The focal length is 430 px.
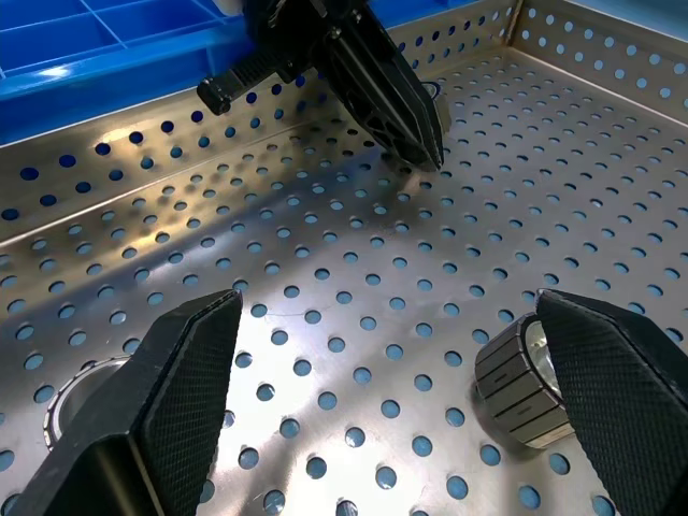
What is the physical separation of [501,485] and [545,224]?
122 mm

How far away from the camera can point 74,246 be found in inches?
7.14

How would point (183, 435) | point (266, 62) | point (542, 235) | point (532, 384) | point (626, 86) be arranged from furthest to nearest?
point (626, 86), point (542, 235), point (266, 62), point (532, 384), point (183, 435)

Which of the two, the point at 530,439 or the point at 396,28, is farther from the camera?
the point at 396,28

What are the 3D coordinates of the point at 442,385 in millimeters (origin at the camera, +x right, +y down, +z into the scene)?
(35, 43, 147)

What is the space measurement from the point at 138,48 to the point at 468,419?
192 millimetres

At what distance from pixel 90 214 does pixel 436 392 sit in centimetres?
16.9

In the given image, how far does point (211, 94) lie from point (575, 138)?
205 millimetres

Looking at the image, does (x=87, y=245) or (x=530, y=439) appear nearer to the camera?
(x=530, y=439)

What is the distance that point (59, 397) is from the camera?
11.5cm

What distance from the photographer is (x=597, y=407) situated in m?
0.077

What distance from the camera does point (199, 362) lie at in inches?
2.91

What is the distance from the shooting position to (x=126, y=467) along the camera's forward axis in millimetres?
56

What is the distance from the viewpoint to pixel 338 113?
0.254m

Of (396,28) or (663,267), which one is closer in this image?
(663,267)

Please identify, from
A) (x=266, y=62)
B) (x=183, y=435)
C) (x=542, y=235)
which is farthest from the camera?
(x=542, y=235)

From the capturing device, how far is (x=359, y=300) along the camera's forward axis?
169 mm

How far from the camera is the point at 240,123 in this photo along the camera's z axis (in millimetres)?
220

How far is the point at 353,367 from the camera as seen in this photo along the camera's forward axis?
15.1cm

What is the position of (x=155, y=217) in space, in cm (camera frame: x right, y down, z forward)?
(-8.6, -1.9, 19.5)

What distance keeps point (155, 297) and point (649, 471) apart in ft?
0.529

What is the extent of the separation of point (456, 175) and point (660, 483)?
0.582 feet

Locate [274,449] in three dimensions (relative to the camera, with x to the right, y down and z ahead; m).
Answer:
(-0.021, 0.059, 0.131)
